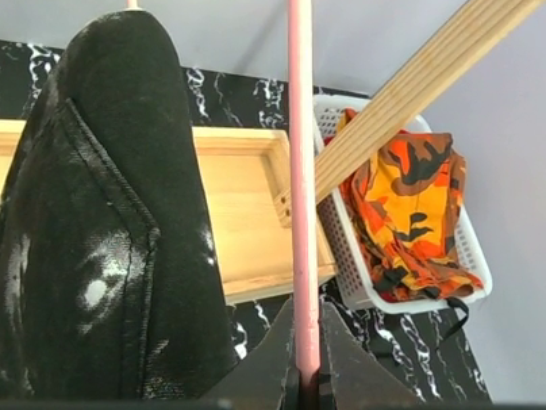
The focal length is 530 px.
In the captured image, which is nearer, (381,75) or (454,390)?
(454,390)

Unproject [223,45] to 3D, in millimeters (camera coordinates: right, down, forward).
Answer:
(-73, -240, 829)

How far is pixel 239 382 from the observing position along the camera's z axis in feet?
0.284

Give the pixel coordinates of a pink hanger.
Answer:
(303, 122)

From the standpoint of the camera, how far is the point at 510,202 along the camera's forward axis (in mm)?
831

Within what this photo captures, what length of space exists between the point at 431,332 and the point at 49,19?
707 millimetres

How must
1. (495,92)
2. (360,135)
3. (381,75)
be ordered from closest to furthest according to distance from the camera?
(360,135), (495,92), (381,75)

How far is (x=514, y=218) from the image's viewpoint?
0.823m

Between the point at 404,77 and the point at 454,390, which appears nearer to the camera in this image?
the point at 404,77

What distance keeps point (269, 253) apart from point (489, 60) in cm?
49.6

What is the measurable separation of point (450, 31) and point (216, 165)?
0.380 meters

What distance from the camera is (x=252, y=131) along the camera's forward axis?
783 mm

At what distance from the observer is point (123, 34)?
0.220m

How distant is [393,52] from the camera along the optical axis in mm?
957

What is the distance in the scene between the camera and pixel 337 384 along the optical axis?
8.4 centimetres

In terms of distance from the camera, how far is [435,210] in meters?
0.818

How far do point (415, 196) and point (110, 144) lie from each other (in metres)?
0.671

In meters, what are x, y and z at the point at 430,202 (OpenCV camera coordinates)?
(0.248, -0.004, 0.814)
